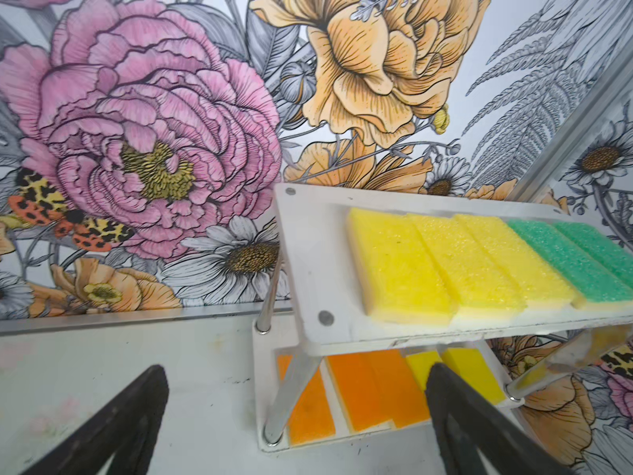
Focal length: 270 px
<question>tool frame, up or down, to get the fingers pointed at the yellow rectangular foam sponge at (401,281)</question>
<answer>Down</answer>
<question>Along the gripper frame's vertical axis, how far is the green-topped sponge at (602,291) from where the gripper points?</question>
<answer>Down by 9.1 cm</answer>
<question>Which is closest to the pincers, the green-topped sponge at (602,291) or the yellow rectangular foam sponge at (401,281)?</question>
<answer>The yellow rectangular foam sponge</answer>
